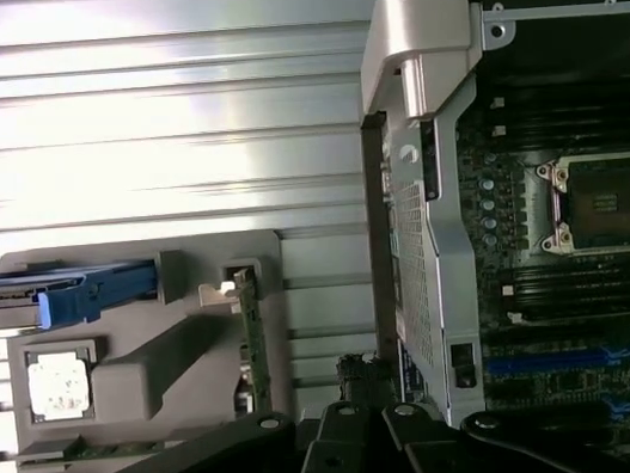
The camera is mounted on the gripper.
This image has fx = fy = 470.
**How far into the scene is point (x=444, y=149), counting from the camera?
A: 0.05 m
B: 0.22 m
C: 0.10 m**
B

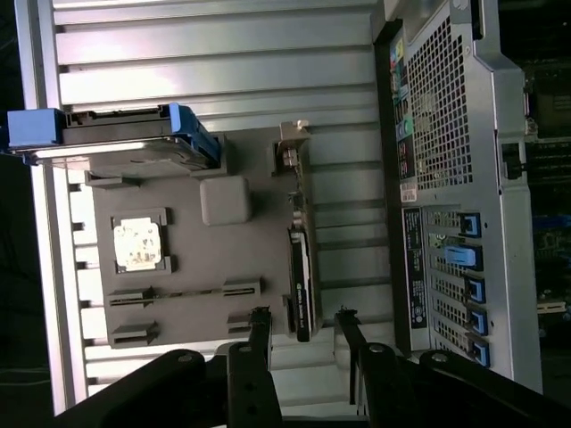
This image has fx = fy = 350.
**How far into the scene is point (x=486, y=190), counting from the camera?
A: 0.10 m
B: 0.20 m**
B

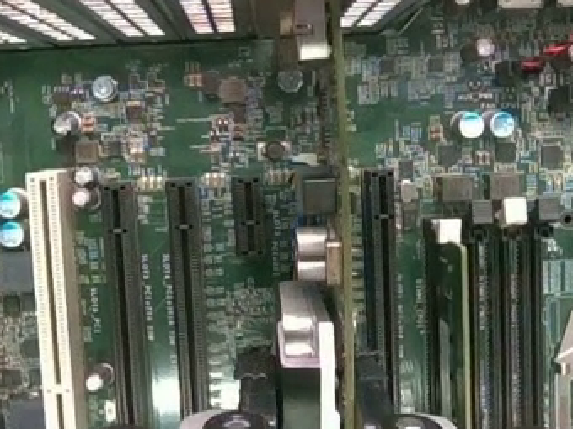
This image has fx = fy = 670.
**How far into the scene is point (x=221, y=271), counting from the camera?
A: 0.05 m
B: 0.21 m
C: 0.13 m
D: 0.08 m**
B

